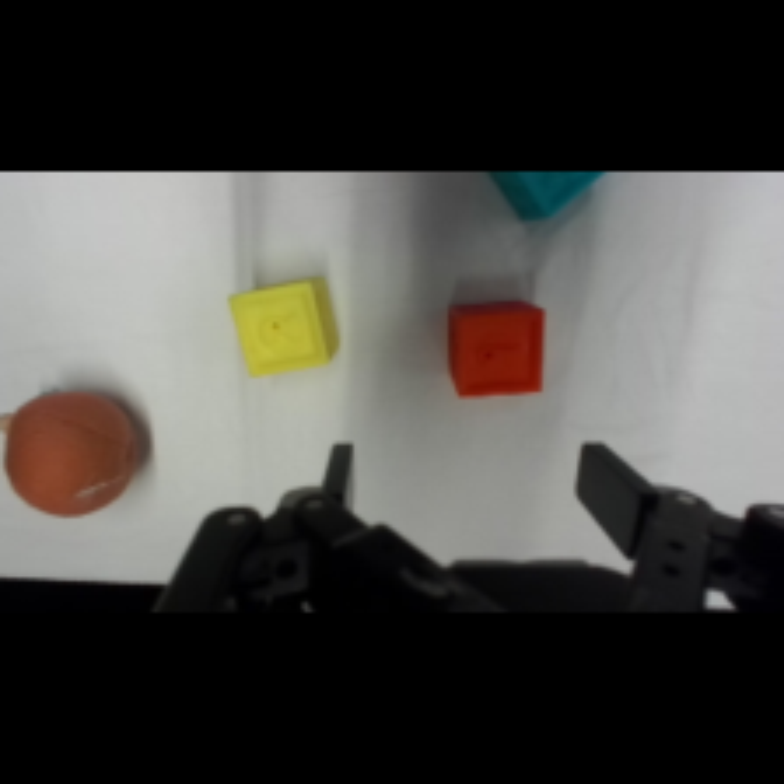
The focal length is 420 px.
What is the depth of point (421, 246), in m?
0.310
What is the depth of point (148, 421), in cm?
35.9
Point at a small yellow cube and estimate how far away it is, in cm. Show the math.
Pixel: (285, 327)
Edge pixels: (276, 284), (295, 369)
Size in the image = √((295 - 276)² + (369 - 284)²) = 87 px
Actual size ≈ 5.7 cm
Distance = focal length × actual size / size in the image = 420 × 5.7 / 87 = 27.5 cm
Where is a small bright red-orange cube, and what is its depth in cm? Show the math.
Pixel: (498, 348)
Edge pixels: (449, 350), (540, 350)
Size in the image = 540 - 449 = 91 px
Actual size ≈ 6.0 cm
Distance = focal length × actual size / size in the image = 420 × 6.0 / 91 = 27.7 cm
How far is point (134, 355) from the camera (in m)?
0.342
